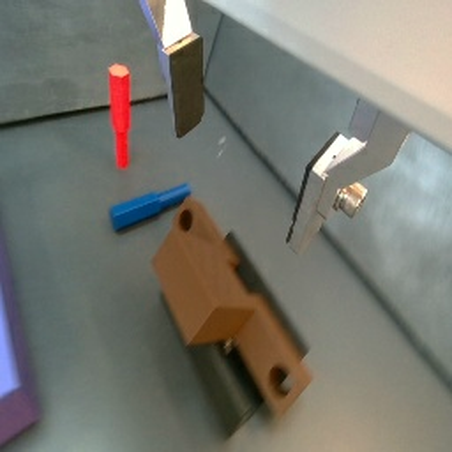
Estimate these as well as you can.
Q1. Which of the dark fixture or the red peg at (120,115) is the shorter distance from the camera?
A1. Pretty sure it's the dark fixture.

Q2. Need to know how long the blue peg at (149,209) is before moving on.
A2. 10.0 cm end to end.

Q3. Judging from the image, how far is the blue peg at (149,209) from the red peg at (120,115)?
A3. I get 9.2 cm.

